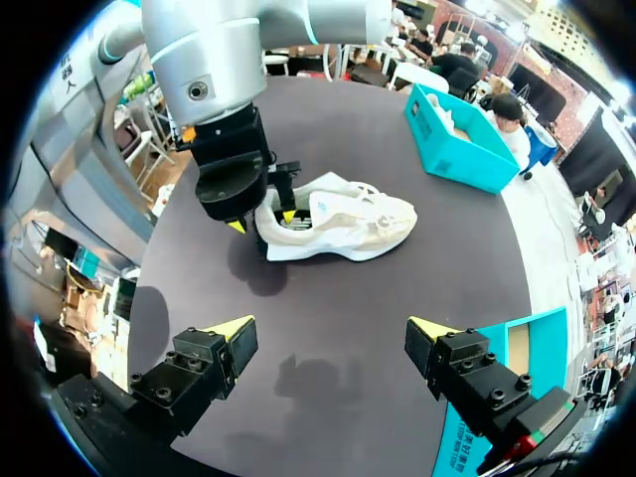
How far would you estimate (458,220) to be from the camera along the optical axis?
1.470ft

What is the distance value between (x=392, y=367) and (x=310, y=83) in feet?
3.248

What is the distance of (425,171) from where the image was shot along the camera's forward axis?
504 mm

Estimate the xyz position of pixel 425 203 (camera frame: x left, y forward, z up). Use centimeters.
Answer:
(-22.2, 45.5, 9.8)

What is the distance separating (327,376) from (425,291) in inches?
9.14

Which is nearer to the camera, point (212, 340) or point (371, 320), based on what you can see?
point (212, 340)

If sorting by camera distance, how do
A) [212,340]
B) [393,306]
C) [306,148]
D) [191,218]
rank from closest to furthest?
[212,340]
[393,306]
[191,218]
[306,148]

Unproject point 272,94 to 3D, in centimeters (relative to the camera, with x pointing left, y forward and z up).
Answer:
(22.5, 62.4, 56.8)

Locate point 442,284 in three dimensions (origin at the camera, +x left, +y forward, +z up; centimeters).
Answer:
(-22.0, 37.1, -8.0)

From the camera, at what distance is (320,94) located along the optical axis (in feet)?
2.113

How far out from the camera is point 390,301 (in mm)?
347

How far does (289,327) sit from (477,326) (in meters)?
0.375

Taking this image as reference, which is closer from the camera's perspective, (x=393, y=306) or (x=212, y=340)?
(x=212, y=340)

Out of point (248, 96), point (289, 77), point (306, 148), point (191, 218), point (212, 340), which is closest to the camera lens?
point (212, 340)

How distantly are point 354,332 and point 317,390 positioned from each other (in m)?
0.114

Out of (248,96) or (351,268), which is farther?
(351,268)

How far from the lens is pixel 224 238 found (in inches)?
14.26

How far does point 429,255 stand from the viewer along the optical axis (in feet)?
1.296

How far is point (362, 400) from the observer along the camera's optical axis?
0.877ft

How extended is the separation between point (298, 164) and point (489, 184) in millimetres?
587

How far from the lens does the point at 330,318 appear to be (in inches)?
12.79

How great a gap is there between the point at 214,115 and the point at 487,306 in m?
0.553

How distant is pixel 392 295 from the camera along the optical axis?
0.352m
